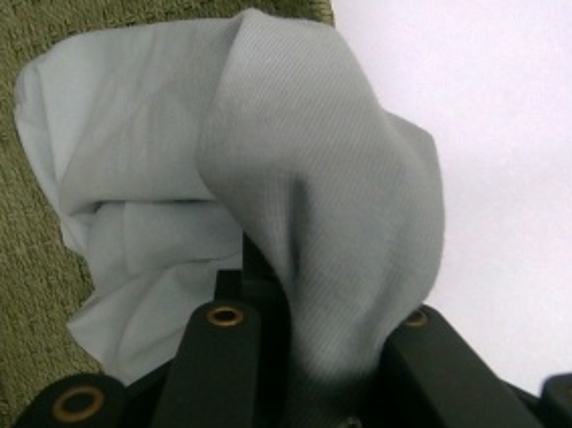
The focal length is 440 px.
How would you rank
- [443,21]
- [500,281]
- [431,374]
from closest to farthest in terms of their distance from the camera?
[431,374]
[443,21]
[500,281]

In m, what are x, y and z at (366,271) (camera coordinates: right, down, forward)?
(0.013, 0.010, 0.074)

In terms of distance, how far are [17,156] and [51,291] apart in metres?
0.094

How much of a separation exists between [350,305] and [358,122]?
32 millimetres

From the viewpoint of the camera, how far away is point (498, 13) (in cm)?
31.1

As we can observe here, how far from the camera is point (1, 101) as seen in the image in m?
0.271

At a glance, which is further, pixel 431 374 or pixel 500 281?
pixel 500 281

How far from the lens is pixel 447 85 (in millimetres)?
312

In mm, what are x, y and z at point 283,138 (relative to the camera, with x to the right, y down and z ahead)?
(-1, -13, 79)

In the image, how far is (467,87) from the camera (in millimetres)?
314

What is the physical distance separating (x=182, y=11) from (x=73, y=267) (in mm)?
185

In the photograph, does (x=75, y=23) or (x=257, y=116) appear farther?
(x=75, y=23)

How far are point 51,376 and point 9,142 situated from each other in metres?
0.164

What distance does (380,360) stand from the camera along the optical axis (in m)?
0.074

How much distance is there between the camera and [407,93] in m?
0.309

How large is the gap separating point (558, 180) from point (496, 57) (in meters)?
0.098

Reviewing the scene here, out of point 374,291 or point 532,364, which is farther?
point 532,364

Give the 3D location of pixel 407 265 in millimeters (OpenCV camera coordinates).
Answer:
(20, 9, 75)

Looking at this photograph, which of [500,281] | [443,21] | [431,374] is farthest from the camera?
[500,281]

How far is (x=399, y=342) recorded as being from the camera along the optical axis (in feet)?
0.235

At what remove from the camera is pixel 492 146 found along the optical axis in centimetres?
32.0

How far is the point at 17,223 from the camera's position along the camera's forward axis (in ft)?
0.918

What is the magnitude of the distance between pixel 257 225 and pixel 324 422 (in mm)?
38
